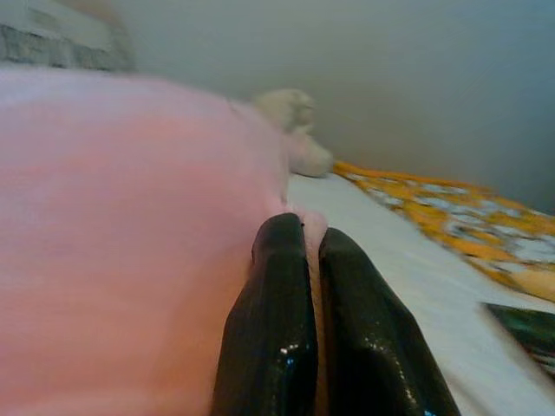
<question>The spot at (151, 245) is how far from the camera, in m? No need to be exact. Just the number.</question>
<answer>0.10</answer>
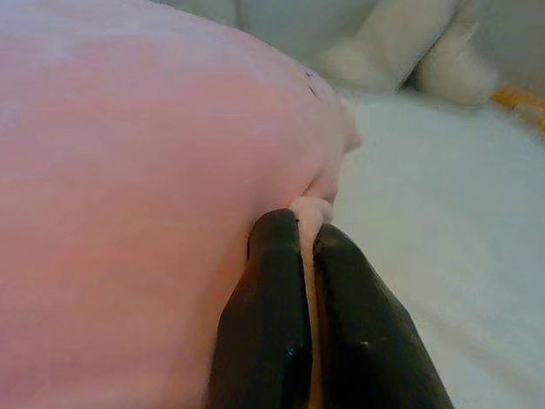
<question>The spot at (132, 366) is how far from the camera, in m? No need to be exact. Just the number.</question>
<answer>0.07</answer>
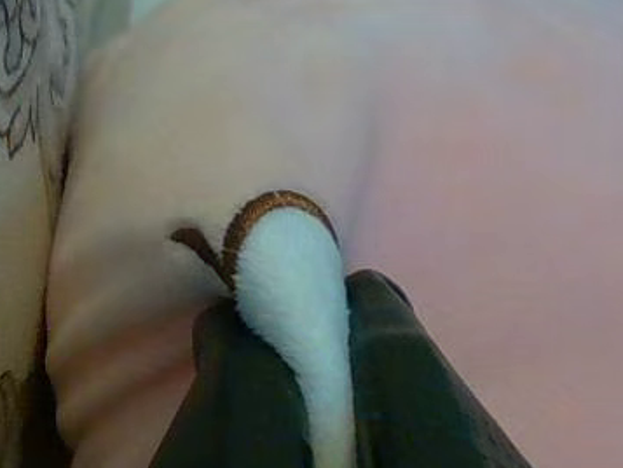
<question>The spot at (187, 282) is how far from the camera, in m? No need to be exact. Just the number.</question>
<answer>0.10</answer>
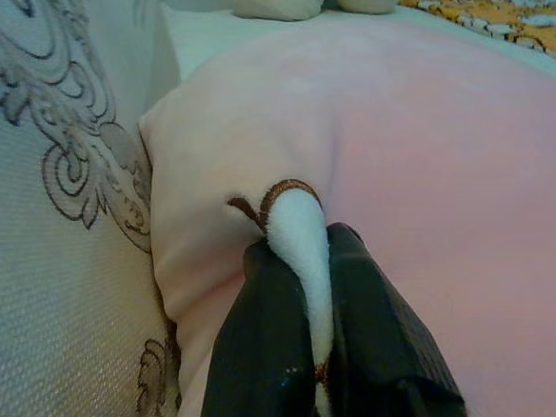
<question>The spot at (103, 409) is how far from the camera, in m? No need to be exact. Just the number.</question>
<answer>0.11</answer>
